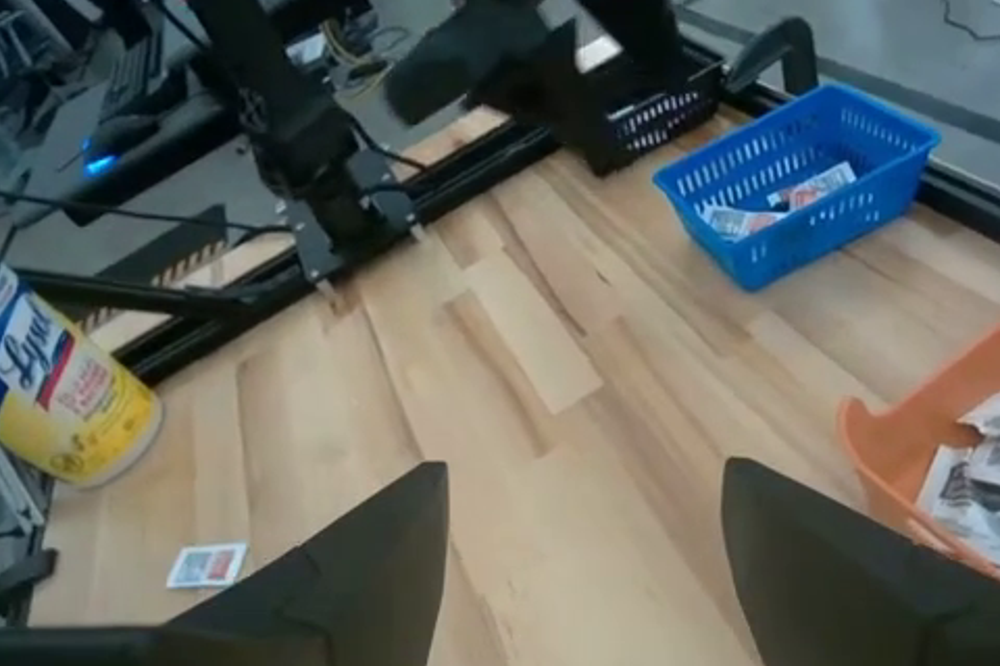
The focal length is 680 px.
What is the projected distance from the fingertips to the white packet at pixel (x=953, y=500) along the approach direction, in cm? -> That'd be 18 centimeters.
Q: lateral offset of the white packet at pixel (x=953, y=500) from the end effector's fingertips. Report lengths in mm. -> Roughly 194 millimeters to the right for the white packet at pixel (x=953, y=500).
